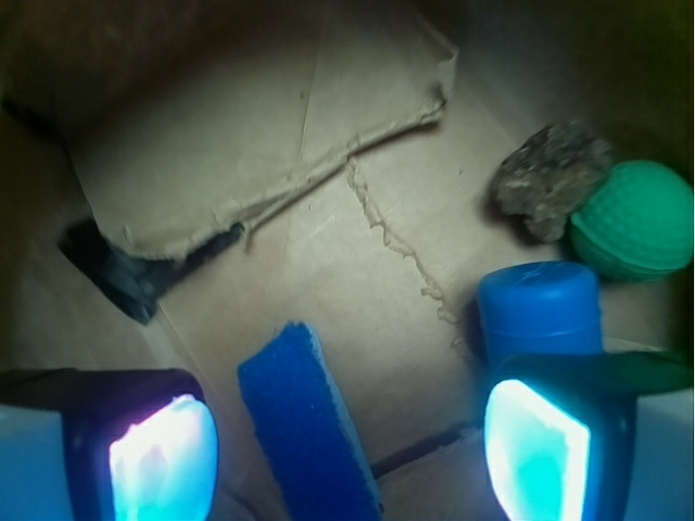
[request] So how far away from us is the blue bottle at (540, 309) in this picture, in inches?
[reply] 3.8 inches
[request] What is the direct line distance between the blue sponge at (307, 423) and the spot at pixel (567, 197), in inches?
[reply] 4.3 inches
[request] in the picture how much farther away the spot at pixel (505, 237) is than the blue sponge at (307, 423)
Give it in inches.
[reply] 0.9 inches
